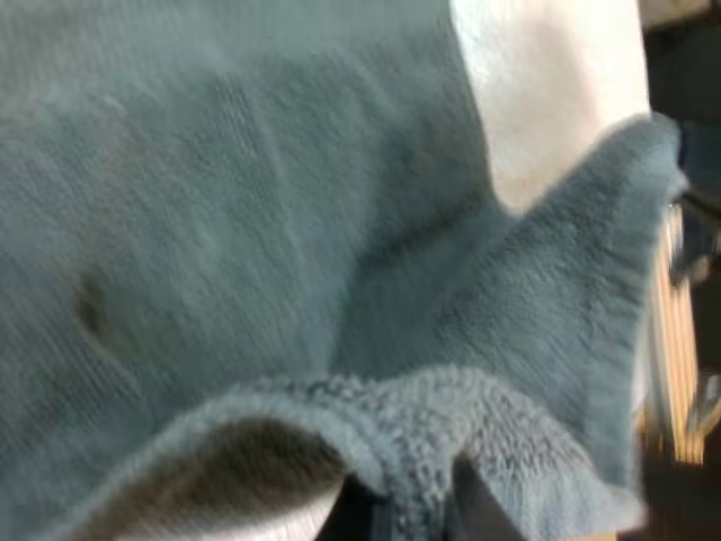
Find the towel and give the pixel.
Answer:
[282,282]

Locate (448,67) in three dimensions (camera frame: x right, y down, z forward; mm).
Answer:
(28, -82, 263)

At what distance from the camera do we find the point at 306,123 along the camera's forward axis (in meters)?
0.202

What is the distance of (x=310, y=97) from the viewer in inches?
8.01

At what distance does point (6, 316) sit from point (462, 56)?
0.200m

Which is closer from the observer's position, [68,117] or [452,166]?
[68,117]

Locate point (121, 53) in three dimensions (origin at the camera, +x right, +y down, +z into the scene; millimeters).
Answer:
(-58, -52, 157)

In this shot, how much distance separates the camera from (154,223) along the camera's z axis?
162mm

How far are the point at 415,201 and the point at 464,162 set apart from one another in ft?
0.123

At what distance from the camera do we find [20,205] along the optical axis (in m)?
0.138

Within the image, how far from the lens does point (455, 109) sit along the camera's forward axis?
0.265 meters

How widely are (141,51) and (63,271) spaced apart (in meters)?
0.055

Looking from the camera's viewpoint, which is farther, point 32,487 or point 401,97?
point 401,97

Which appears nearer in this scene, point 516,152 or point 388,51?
point 388,51

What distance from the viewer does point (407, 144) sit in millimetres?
239

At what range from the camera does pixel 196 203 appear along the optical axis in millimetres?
171

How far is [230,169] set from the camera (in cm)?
18.0

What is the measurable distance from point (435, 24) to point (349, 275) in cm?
10.7
